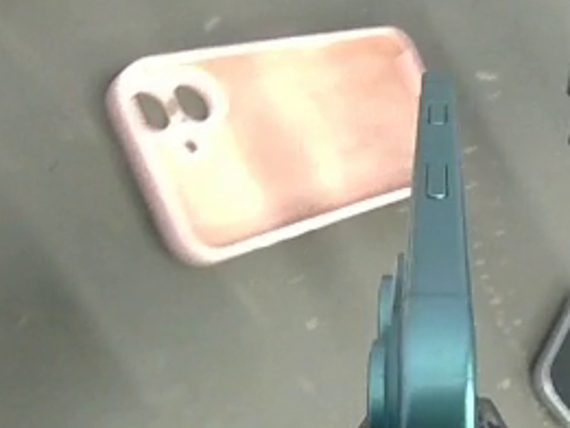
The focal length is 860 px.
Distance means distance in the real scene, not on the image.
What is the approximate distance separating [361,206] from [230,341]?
88 mm

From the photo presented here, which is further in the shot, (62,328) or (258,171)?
(258,171)

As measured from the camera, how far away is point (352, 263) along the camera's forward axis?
35.7 centimetres

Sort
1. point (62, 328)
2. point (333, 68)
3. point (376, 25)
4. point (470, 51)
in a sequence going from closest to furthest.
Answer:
point (62, 328), point (333, 68), point (376, 25), point (470, 51)

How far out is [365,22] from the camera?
0.41 meters

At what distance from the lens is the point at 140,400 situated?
28.9 centimetres

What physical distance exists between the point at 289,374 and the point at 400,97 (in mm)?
151

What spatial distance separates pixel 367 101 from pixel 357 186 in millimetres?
44

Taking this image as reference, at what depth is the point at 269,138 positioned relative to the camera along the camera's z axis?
1.161 ft

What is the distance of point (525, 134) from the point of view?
0.45 metres

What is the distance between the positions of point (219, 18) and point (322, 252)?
102mm

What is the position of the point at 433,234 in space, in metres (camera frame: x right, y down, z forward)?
(0.019, 0.003, 0.107)

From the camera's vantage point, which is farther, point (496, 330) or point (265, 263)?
point (496, 330)

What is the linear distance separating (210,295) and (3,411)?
0.269 feet

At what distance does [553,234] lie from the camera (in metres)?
0.44

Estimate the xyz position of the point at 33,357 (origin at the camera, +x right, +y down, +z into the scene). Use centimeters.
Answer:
(-7.7, 4.5, 27.6)

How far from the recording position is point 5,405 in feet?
0.88

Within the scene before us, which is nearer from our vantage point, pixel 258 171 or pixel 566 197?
pixel 258 171

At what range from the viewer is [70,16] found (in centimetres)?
32.4

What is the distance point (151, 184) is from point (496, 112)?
0.678ft

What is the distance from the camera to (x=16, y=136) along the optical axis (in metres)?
0.30

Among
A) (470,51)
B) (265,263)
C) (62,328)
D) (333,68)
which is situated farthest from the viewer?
(470,51)

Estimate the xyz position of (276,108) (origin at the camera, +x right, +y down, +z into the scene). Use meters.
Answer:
(-0.002, -0.043, 0.361)
